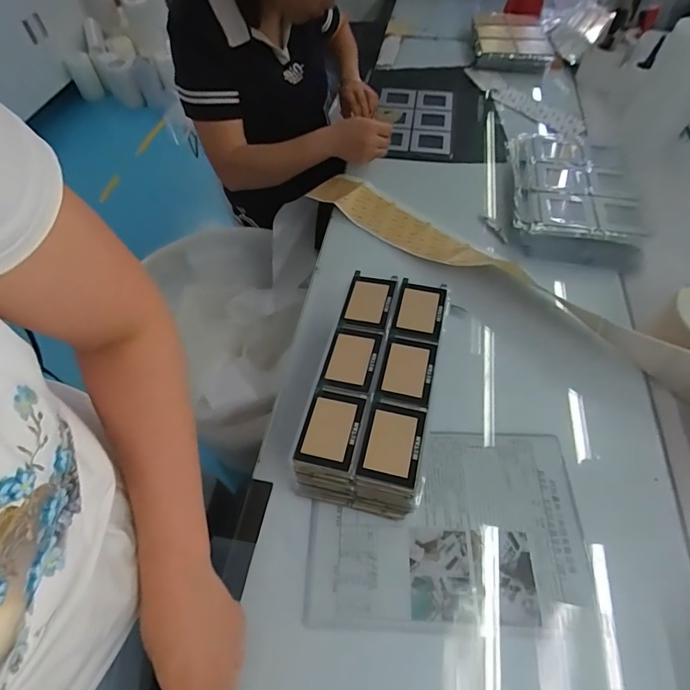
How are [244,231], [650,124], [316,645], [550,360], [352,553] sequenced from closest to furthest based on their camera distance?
[316,645] → [352,553] → [550,360] → [650,124] → [244,231]

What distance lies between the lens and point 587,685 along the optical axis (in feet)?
1.322

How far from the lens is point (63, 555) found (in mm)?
252

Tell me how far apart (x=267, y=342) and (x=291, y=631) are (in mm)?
739

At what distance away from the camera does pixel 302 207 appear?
892 mm

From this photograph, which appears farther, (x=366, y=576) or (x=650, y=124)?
(x=650, y=124)

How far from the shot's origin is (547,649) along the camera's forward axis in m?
0.424

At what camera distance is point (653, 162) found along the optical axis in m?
0.853

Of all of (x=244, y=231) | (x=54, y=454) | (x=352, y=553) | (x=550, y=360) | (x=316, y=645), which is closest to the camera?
(x=54, y=454)

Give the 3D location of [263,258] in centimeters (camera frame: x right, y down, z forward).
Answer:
(-21.6, -23.1, 114.0)

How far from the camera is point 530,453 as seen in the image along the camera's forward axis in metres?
0.539

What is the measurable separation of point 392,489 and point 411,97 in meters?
0.959

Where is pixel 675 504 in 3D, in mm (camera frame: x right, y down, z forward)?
(469, 227, 609)

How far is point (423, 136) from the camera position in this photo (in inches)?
37.48

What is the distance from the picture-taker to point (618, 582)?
0.627m

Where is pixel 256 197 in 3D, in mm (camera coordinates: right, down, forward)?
(-212, -352, 1023)

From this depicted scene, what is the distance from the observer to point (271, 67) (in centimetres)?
93.1

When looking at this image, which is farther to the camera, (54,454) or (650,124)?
(650,124)

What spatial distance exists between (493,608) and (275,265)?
2.888 ft

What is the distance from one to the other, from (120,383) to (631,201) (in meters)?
0.796

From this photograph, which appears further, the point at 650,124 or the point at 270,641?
the point at 650,124

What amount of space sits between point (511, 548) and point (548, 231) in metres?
0.483

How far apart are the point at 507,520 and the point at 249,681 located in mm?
318
